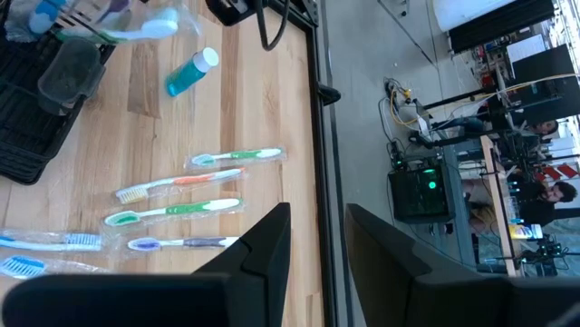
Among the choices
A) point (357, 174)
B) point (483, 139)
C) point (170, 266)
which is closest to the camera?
point (170, 266)

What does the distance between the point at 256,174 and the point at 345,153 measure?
2047 millimetres

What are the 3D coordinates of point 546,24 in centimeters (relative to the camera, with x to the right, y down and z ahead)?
(363.1, -198.1, 412.9)

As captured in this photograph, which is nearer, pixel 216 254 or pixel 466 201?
pixel 216 254

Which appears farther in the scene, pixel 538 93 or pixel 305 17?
pixel 538 93

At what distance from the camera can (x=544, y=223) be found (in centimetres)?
277.6

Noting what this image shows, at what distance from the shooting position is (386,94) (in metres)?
3.318

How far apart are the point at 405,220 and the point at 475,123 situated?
4.269ft

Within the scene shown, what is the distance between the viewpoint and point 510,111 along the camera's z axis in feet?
9.480

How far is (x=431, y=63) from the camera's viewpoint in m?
4.909

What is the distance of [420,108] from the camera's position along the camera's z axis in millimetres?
3742

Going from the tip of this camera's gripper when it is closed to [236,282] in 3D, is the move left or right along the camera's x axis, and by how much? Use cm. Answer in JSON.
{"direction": "left", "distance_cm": 1.8}

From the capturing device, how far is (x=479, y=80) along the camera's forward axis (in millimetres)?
4890

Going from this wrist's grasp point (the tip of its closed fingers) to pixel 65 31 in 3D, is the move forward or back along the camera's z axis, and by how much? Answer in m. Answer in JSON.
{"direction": "forward", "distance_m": 0.131}

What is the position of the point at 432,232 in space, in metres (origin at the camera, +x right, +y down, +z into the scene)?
(1.591, 0.756, 3.259)

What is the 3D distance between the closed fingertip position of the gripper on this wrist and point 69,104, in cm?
22.5

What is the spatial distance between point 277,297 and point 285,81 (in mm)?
540

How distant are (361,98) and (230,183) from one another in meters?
2.634

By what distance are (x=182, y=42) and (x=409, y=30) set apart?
4793 millimetres

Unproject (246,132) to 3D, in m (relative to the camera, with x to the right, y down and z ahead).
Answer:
(-0.071, -0.053, 0.477)

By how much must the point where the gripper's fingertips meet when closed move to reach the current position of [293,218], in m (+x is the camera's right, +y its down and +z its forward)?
(-0.004, 0.076, 0.414)

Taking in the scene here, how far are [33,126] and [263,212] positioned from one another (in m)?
0.304

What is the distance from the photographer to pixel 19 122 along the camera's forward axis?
0.819ft

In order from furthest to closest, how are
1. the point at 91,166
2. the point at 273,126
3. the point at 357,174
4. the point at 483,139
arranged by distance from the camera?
the point at 483,139 → the point at 357,174 → the point at 273,126 → the point at 91,166

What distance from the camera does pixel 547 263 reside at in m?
2.768

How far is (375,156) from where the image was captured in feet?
9.358

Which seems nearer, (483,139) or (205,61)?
(205,61)
